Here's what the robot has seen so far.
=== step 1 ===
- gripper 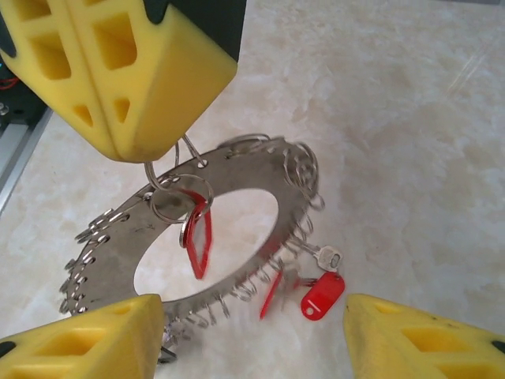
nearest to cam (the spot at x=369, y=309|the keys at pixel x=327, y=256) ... spot at x=369, y=309
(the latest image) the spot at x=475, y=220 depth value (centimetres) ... 32.1
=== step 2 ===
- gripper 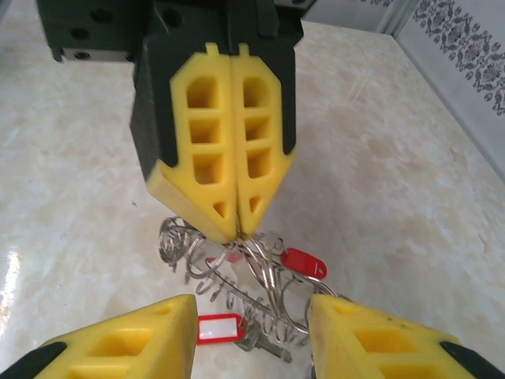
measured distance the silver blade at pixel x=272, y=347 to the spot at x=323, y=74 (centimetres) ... 43.9
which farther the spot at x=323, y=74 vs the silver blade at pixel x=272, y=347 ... spot at x=323, y=74
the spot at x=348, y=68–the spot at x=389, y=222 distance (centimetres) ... 32.5
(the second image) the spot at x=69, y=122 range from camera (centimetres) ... 34.1
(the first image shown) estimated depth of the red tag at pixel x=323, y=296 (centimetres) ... 26.4
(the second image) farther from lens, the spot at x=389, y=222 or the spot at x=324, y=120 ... spot at x=324, y=120
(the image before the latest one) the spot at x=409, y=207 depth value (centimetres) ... 32.4
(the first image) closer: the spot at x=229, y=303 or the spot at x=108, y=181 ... spot at x=229, y=303
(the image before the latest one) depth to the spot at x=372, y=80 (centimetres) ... 42.3
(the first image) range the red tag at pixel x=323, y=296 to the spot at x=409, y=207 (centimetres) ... 14.1
